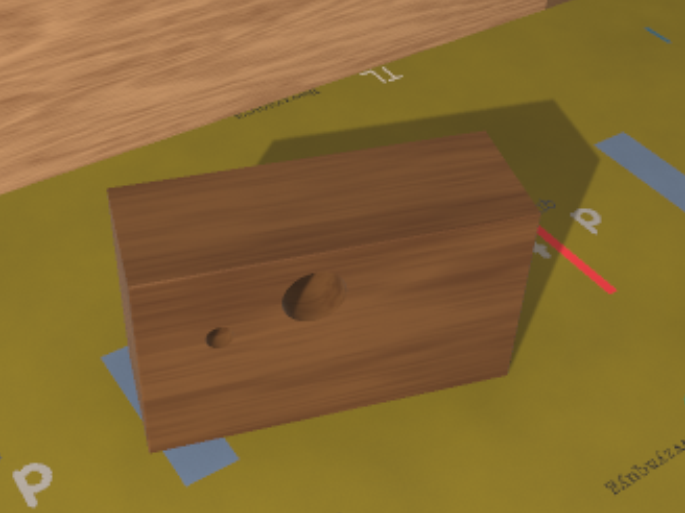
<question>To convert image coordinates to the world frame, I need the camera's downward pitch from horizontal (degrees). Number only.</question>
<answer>43</answer>
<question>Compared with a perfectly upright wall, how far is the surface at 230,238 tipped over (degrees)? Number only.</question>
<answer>90</answer>
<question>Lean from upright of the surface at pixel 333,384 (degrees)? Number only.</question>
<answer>0</answer>
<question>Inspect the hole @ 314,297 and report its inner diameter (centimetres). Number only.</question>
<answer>2.1</answer>
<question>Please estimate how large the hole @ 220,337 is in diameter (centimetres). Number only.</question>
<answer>0.9</answer>
